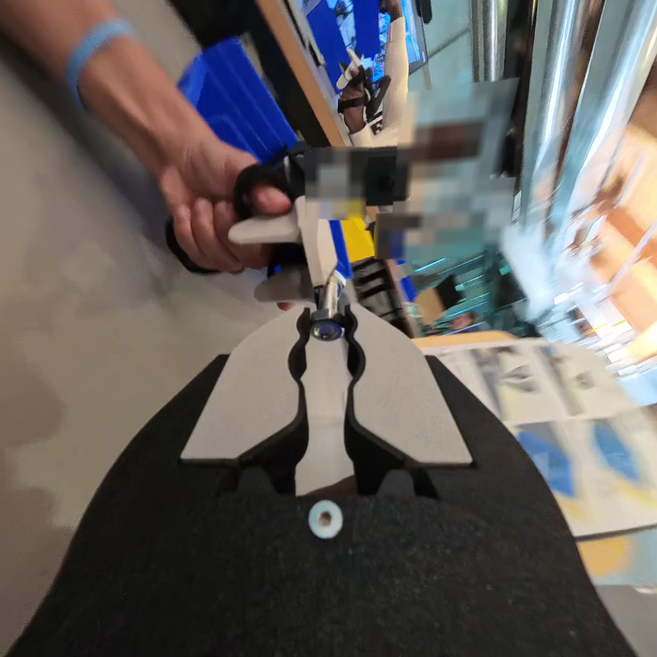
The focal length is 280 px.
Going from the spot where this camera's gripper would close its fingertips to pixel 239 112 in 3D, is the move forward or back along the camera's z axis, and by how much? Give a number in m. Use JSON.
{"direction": "forward", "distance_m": 0.268}

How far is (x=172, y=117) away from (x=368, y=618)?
29.8 centimetres

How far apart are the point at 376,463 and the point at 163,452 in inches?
2.01

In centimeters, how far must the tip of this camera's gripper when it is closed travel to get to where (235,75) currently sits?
43.0

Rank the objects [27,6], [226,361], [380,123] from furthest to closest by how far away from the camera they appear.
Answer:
[380,123] > [27,6] > [226,361]

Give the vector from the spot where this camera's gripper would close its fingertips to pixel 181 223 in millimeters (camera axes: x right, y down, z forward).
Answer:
(-106, -66, 56)

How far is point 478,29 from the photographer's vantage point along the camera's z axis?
3884 millimetres

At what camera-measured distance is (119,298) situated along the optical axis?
8.32 inches

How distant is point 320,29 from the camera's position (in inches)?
41.77

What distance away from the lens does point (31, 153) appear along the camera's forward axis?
19.1cm

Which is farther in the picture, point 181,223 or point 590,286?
point 590,286

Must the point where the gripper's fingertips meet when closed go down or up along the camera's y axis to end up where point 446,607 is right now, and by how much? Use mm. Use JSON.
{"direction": "down", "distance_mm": 50}

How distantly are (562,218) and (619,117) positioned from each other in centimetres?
137.6

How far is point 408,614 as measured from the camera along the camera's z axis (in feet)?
0.129

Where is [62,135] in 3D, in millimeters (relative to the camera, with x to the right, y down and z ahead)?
(-207, -150, 215)

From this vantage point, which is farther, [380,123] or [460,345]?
[380,123]

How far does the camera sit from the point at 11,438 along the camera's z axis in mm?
139

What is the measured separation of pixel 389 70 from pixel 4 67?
120.6 centimetres

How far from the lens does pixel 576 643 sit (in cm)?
3.7

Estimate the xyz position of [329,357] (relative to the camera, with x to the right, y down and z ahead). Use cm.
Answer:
(0.2, 5.5, 51.6)

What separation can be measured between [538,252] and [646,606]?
469.1 centimetres

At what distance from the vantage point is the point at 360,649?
0.120ft

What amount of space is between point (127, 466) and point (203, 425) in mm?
17

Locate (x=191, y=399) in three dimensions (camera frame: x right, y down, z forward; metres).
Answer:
(-0.039, 0.020, 0.077)

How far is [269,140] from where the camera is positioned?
0.452 meters

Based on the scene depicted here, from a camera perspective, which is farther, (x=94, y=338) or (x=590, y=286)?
(x=590, y=286)

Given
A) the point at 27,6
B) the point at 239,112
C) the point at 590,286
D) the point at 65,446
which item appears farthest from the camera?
the point at 590,286
